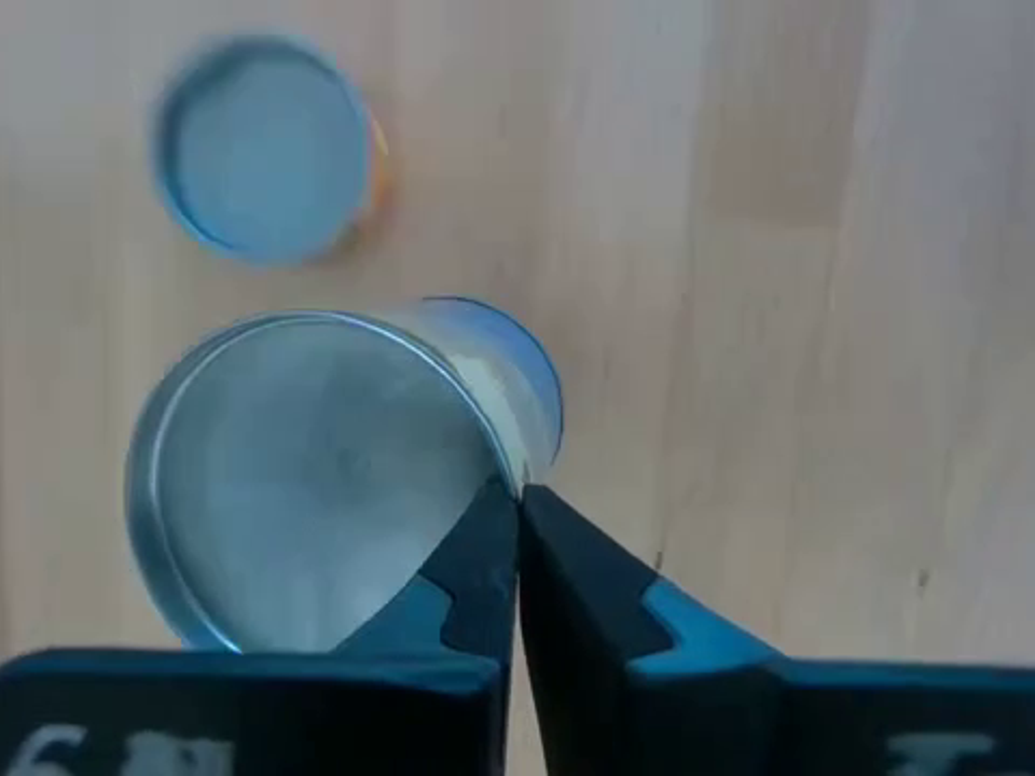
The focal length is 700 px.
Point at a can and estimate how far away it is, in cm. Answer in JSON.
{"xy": [270, 143], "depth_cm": 19.9}
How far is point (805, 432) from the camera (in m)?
0.227
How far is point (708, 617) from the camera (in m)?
0.065
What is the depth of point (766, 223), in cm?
21.8
